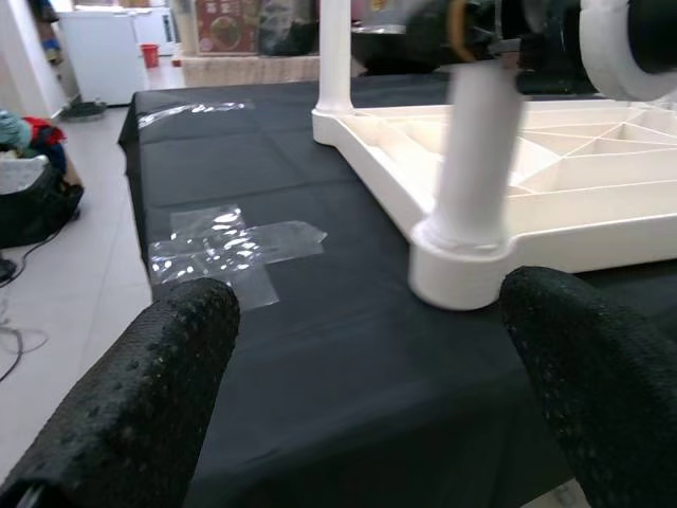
> Please tell me the depth of the surface at (x=367, y=450) as seen from the camera. Round it.
Around 0.19 metres.
> What is the depth value of the surface at (x=133, y=410)? Round it.
Around 0.06 metres.
> Check: the surface at (x=292, y=25) nearer than 1 metre to camera?
No
> If you stretched a string from the surface at (x=339, y=44) straight to the surface at (x=611, y=466), how long would it be? Round it.
About 0.49 metres.
> How far apart, point to point, are the surface at (x=168, y=381) and the surface at (x=367, y=450)? Round it.
About 0.15 metres.
> Work out how far the surface at (x=339, y=44) is from the camera's viewpoint. Round it.
About 0.48 metres.
> How far off is the surface at (x=611, y=466) from whoever took this picture? Round it.
Somewhere near 0.07 metres.
> Now find how far the surface at (x=292, y=25) is from the surface at (x=133, y=410). Round it.
Best guess: 1.45 metres.
